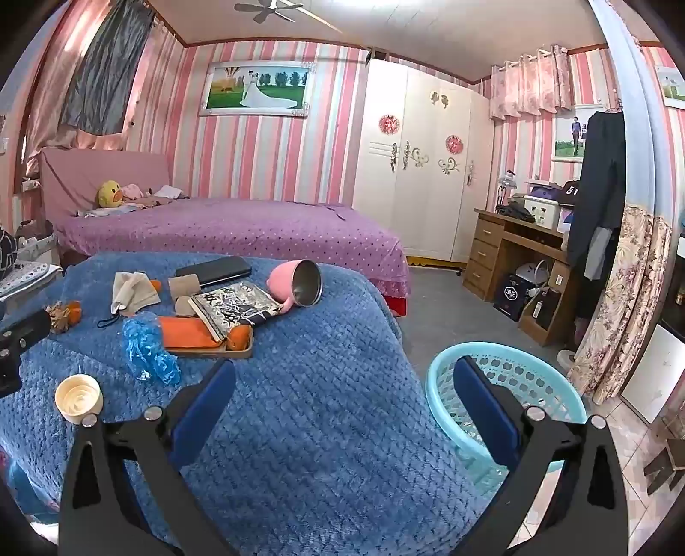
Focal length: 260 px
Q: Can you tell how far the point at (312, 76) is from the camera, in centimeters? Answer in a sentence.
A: The camera sees the point at (312, 76) at a depth of 239.1 centimeters.
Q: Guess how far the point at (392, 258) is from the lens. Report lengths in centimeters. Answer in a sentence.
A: In this image, the depth of the point at (392, 258) is roughly 118.4 centimeters.
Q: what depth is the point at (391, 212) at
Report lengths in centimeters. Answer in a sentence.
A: Looking through the camera, the point at (391, 212) is about 252.7 centimeters away.
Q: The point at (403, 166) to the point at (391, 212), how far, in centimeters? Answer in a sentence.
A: A straight line from the point at (403, 166) to the point at (391, 212) would be 48.5 centimeters long.
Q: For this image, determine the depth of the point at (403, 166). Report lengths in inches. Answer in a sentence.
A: Seen from the camera, the point at (403, 166) lies at a depth of 93.9 inches.
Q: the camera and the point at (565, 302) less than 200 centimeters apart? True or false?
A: true
